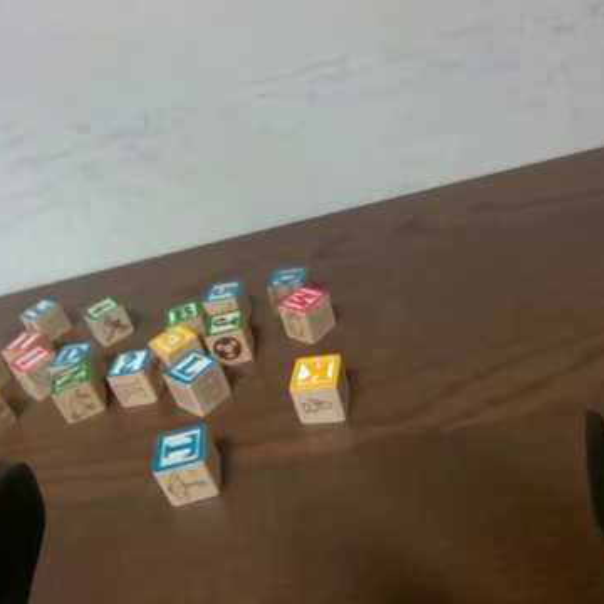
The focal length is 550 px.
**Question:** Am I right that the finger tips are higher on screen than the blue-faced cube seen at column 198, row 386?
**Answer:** No

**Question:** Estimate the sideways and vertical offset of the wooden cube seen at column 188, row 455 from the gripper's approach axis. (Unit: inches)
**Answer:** Left 2.5 in, down 5.4 in

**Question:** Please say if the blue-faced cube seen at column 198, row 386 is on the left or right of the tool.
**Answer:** Left

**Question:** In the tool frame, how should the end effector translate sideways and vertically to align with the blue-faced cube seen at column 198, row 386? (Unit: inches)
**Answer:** Left 2.8 in, down 5.3 in

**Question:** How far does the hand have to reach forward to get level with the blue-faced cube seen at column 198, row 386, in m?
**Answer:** 0.238 m

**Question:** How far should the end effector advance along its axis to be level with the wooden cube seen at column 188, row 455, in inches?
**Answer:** 6.7 in

